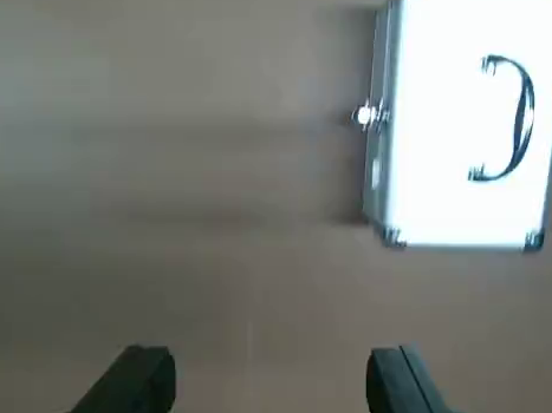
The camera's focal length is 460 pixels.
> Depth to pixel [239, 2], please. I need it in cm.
The camera is 54.4 cm from pixel [239, 2].
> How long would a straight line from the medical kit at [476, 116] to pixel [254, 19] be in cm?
28.1 cm or so.
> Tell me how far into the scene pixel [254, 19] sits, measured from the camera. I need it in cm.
Looks like 54.6 cm.
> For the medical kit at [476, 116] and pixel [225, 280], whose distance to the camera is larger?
Pixel [225, 280] sits farther back.
